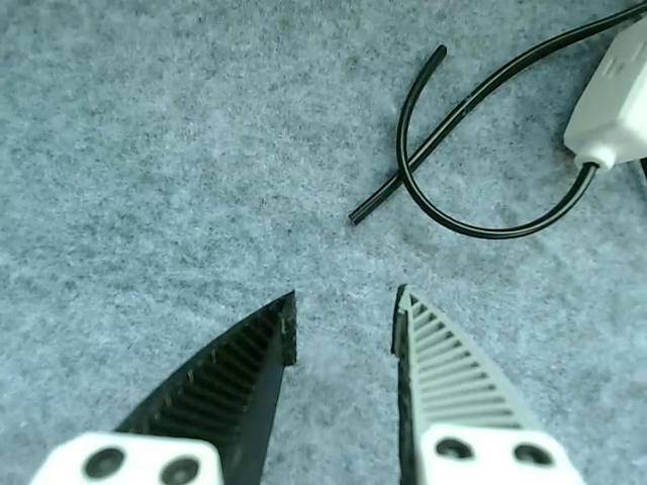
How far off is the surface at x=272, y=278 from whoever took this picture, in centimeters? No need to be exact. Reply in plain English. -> In this image, the depth of the surface at x=272, y=278 is roughly 15 centimeters.
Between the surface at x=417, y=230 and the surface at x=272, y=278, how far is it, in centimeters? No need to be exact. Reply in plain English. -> In the real scene, the surface at x=272, y=278 and the surface at x=417, y=230 are separated by 5 centimeters, point to point.
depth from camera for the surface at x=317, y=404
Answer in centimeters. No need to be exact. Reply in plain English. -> The camera sees the surface at x=317, y=404 at a depth of 15 centimeters.
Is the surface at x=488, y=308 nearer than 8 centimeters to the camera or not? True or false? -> false
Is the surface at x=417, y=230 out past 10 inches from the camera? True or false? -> false
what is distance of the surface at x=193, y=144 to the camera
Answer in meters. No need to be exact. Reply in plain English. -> Seen from the camera, the surface at x=193, y=144 lies at a depth of 0.15 meters.
